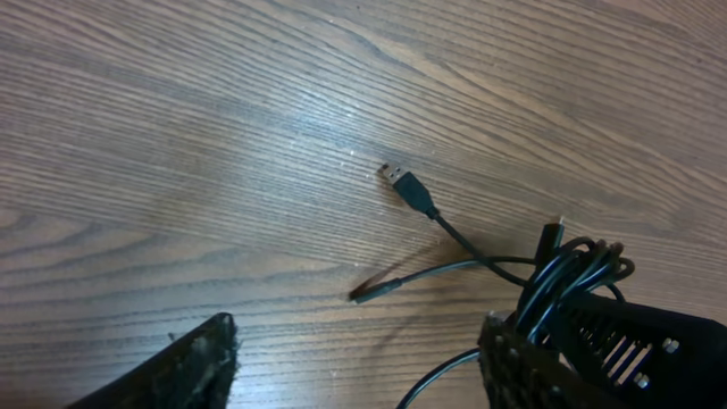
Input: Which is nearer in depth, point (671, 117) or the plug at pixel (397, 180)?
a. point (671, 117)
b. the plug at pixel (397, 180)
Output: b
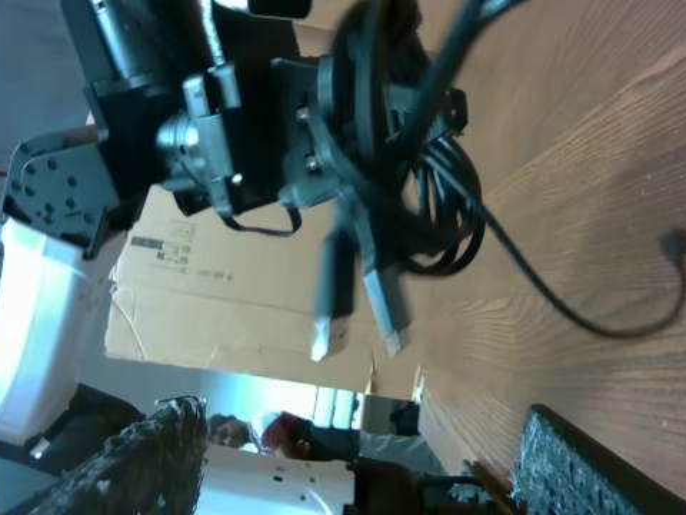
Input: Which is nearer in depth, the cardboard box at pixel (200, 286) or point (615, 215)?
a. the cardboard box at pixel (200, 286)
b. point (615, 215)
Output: b
